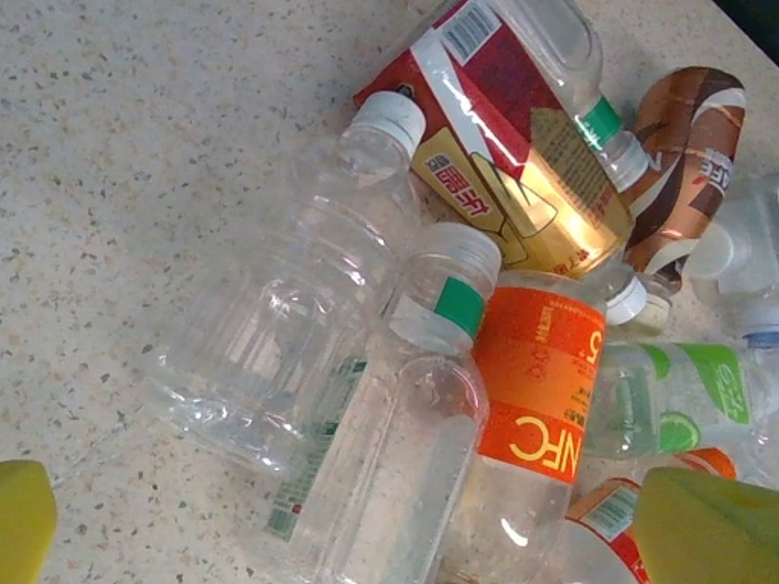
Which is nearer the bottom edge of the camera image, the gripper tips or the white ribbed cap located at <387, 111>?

The gripper tips are closer to the bottom edge than the white ribbed cap located at <387, 111>.

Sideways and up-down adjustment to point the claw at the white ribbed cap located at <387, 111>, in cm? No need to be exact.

About 2 centimetres right and 2 centimetres up.

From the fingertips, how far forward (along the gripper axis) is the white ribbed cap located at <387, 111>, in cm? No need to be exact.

19 centimetres in the pointing direction.

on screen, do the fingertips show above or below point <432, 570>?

The fingertips appear above point <432, 570> in the photo.

